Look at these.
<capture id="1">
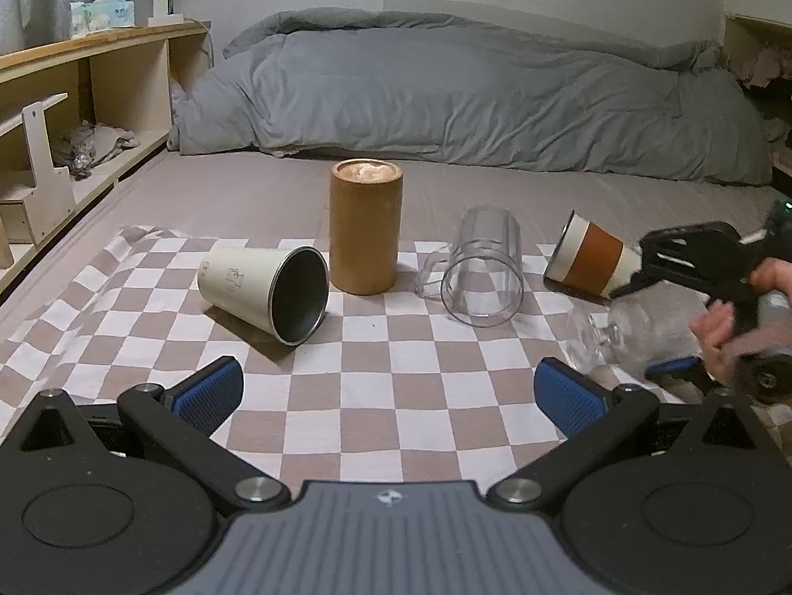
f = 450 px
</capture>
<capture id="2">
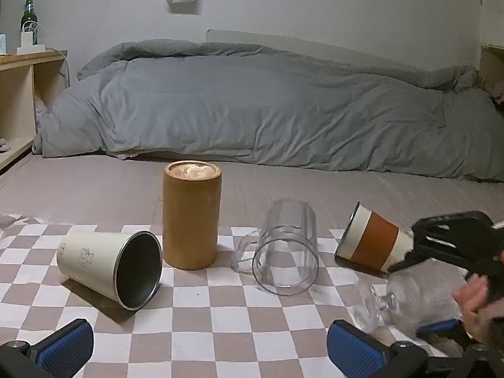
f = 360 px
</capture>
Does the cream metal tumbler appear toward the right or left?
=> Left.
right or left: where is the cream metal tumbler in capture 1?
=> Left.
